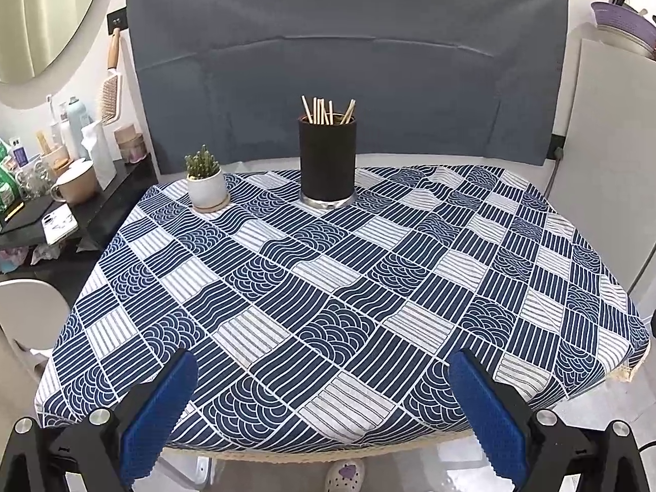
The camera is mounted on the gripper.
Express, in the camera's frame, the shift needed to bring the small potted plant located at (206, 182) to the location of the black cylindrical holder located at (327, 161): left/right, up/down, forward/back. Report lengths in cm. Use signs: + is left and down and forward.
(-22.6, -2.9, -1.3)
Is the black cylindrical holder located at (327, 161) slimmer than 20 centimeters?
Yes.
